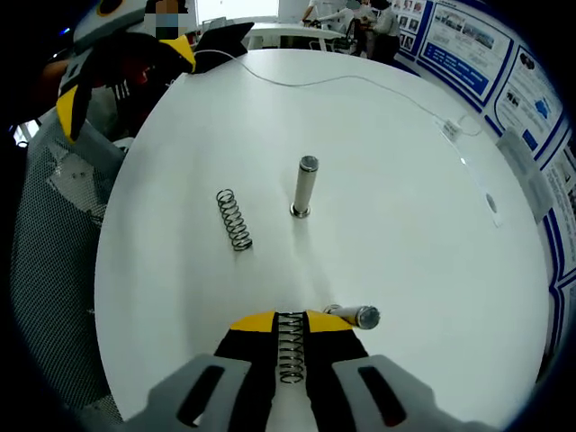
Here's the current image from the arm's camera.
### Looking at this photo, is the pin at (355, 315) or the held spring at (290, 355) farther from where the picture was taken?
held spring

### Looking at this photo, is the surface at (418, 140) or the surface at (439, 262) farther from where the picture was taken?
surface at (418, 140)

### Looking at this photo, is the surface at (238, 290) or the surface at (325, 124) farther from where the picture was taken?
surface at (325, 124)

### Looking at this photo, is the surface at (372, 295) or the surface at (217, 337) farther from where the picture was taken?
surface at (372, 295)

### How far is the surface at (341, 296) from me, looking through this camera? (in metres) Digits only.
0.129

